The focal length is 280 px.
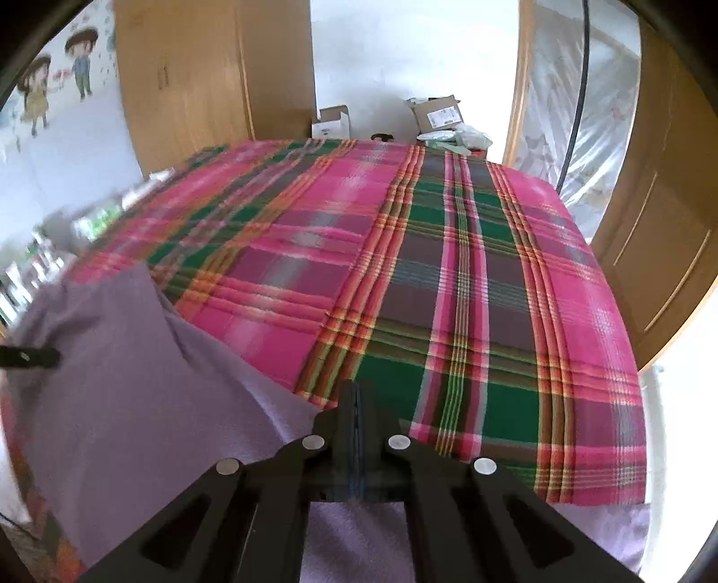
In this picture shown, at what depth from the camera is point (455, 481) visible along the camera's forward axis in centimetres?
6.3

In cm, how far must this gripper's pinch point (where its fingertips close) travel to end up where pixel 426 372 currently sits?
5.9

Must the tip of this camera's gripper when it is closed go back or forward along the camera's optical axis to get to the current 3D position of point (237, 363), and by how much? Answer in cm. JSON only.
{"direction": "forward", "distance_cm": 2.9}

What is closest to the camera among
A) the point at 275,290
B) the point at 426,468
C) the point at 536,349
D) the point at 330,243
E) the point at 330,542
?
the point at 426,468

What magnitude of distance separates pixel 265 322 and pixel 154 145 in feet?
5.076

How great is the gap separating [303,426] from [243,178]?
45.8 cm

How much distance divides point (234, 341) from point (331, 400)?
8.7 cm

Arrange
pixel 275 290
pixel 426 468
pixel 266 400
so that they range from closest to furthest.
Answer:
pixel 426 468, pixel 266 400, pixel 275 290

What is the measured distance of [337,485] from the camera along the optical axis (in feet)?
0.222

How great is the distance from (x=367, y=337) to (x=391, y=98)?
137.7 cm

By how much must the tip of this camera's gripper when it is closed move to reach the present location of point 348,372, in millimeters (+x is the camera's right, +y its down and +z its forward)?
(-5, 0, 42)

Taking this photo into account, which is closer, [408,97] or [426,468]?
[426,468]

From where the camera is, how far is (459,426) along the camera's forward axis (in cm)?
14.3

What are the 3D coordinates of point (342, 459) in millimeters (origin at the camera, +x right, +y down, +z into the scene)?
(-4, 44, 76)

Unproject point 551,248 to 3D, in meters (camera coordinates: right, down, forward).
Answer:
(0.233, -0.079, 0.262)

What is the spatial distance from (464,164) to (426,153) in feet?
0.288

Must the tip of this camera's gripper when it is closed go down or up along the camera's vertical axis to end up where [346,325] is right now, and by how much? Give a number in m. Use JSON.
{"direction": "up", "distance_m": 0.029}

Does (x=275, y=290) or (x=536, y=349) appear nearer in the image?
(x=536, y=349)

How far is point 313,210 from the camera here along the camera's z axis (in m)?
0.315

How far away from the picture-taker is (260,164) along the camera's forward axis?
0.470 m

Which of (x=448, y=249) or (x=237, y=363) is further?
(x=448, y=249)

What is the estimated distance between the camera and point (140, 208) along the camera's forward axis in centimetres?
40.9

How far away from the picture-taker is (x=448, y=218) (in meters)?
0.296

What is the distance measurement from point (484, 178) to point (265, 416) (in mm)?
470

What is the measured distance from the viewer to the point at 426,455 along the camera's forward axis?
2.89 inches

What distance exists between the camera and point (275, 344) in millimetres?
188

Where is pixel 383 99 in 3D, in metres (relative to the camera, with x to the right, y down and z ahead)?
(0.136, -1.063, 1.052)
